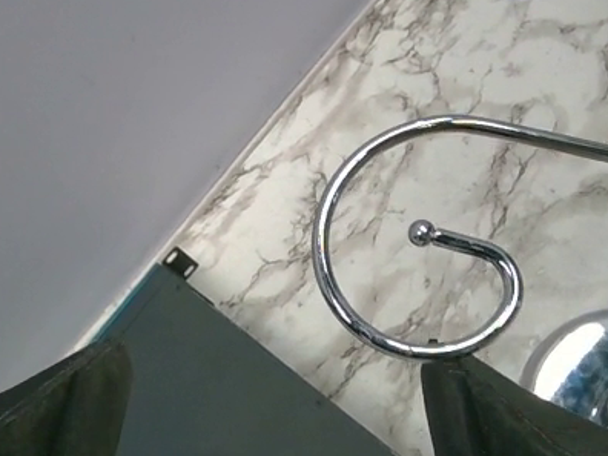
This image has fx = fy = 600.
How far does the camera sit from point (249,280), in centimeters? It's roughly 52.6 cm from the lens.
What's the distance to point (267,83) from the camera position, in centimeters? Depth: 58.0 cm.
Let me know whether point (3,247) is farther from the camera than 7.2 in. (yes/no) yes
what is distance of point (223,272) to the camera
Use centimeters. Its depth is about 53.7 cm.
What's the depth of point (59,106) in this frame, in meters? Around 0.433 m.
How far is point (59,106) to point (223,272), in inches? Looks like 7.6 in.
